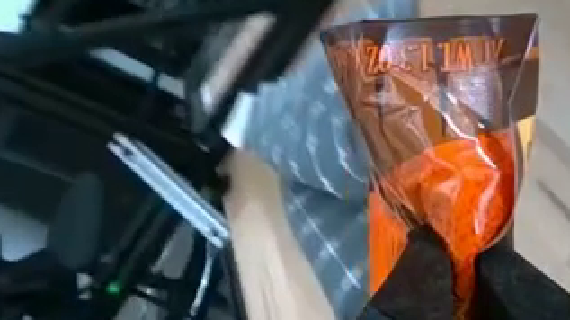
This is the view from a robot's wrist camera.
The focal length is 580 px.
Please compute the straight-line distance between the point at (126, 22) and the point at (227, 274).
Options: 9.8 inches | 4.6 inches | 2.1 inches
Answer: 9.8 inches
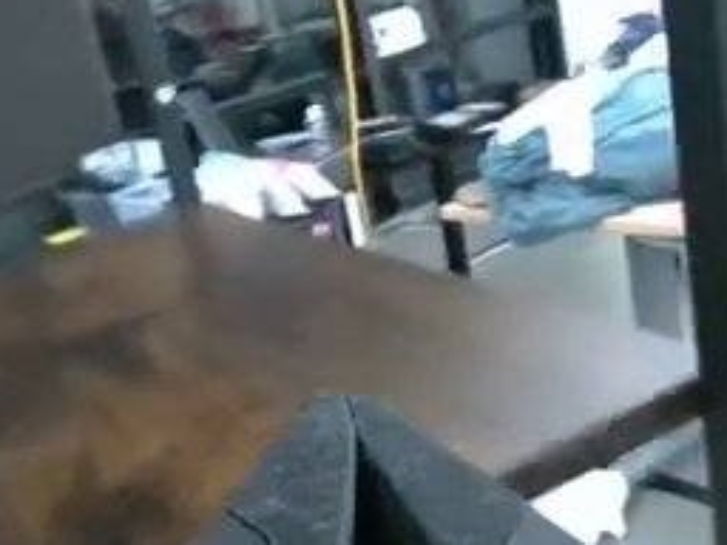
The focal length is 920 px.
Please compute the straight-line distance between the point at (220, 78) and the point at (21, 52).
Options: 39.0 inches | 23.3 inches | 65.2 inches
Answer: 39.0 inches
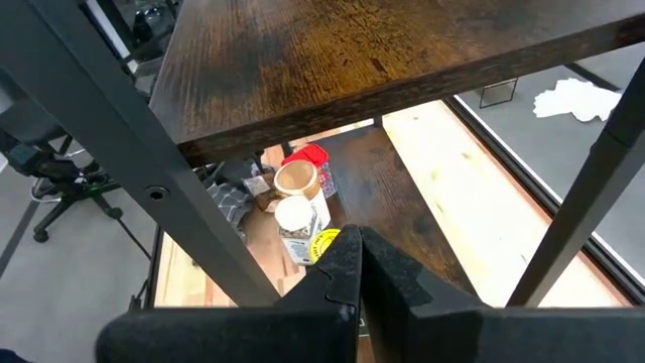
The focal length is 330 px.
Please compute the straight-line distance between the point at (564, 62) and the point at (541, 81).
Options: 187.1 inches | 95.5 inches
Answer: 95.5 inches
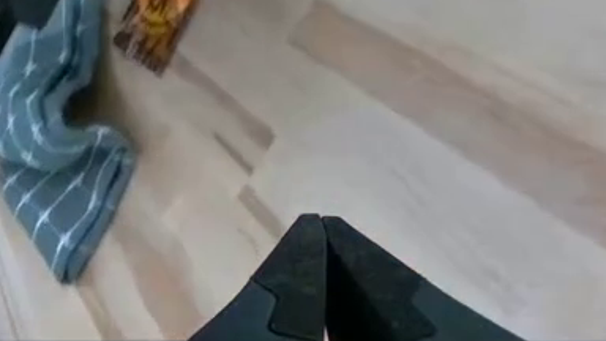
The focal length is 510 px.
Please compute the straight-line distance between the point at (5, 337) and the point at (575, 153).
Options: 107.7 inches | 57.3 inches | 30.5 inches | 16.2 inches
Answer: 16.2 inches
